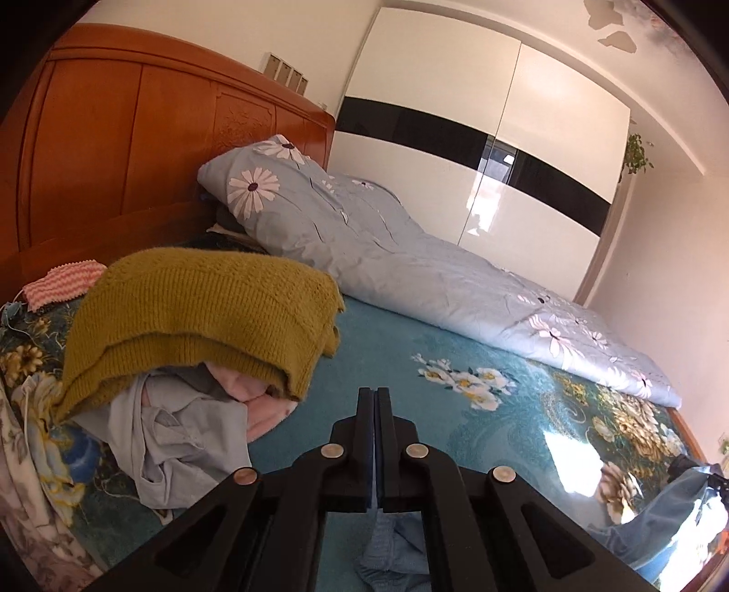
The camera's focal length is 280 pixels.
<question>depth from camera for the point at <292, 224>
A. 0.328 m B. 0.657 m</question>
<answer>B</answer>
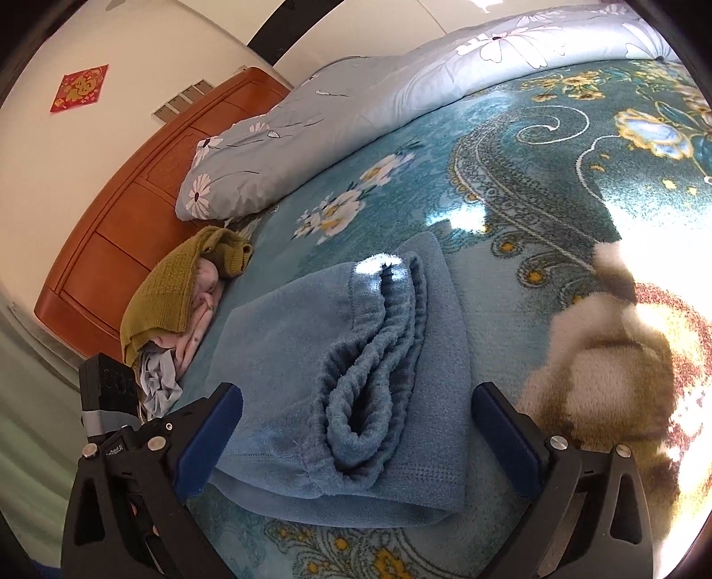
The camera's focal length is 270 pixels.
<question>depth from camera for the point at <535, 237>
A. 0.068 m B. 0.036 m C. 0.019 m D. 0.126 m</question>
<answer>D</answer>
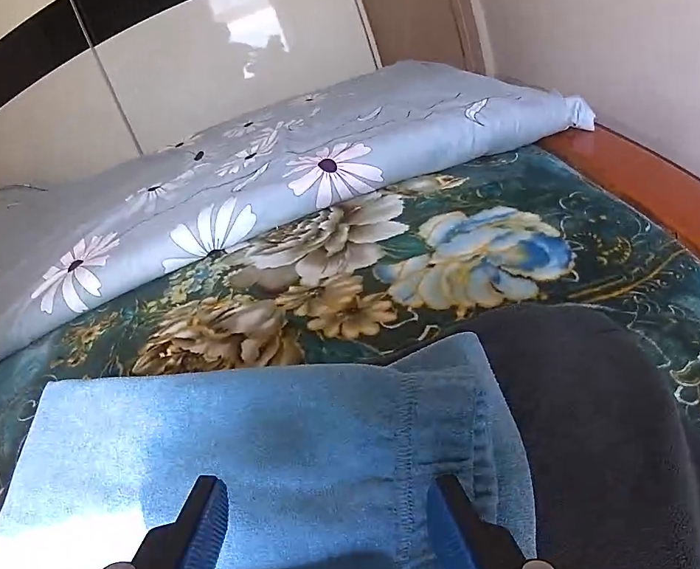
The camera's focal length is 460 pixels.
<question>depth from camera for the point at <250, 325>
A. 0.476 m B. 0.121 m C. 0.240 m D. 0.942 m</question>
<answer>A</answer>
